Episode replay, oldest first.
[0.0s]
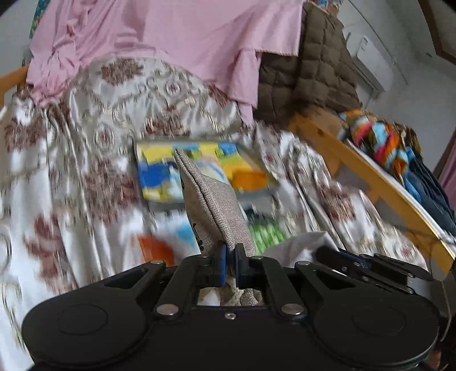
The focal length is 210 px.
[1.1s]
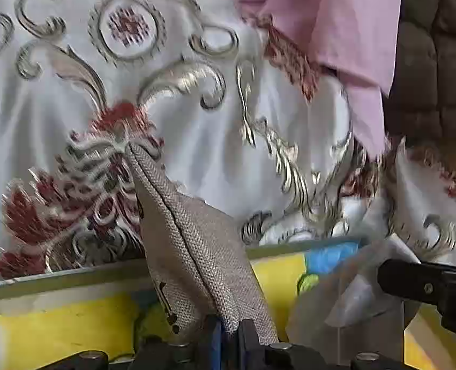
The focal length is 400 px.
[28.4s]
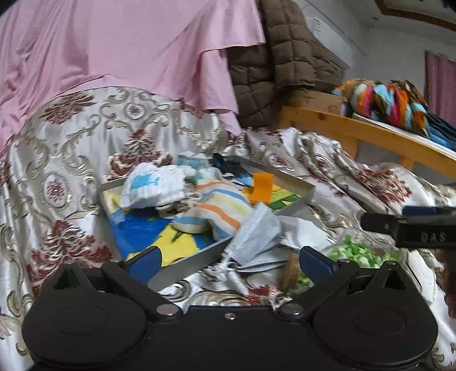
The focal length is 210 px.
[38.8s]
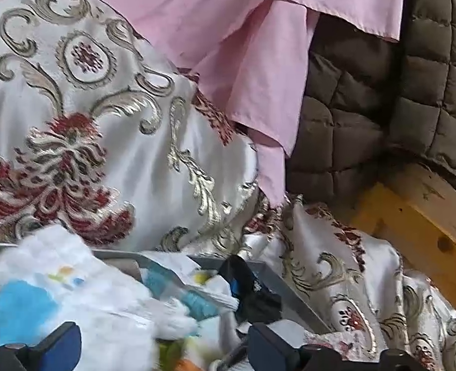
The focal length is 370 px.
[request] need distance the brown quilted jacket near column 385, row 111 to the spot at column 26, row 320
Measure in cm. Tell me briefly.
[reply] About 65.2 cm apart.
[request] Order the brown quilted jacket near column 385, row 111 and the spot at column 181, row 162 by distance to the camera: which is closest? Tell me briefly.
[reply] The spot at column 181, row 162 is closer.
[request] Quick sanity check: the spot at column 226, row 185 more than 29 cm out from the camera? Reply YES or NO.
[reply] YES
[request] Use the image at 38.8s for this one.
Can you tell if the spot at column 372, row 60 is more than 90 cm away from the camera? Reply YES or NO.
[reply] NO
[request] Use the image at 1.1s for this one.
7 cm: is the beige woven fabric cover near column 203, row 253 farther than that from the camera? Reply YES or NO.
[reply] YES
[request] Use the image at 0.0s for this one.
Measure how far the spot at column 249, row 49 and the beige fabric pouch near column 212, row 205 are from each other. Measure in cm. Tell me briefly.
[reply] The distance is about 83.4 cm.
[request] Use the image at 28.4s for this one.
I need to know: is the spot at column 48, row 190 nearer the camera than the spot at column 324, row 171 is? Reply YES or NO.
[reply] YES
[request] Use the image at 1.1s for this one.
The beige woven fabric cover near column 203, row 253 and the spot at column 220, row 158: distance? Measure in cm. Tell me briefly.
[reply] Around 17.1 cm.
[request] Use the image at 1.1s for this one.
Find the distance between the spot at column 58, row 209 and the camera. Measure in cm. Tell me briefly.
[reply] Approximately 25.4 cm.
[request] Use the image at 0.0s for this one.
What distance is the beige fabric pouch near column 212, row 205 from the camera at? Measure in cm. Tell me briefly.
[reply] Maybe 15.2 cm.
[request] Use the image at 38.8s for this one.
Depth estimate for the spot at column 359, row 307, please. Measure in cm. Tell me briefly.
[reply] It's about 40.6 cm away.
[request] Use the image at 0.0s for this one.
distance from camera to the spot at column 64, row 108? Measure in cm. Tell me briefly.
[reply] Maybe 41.8 cm.
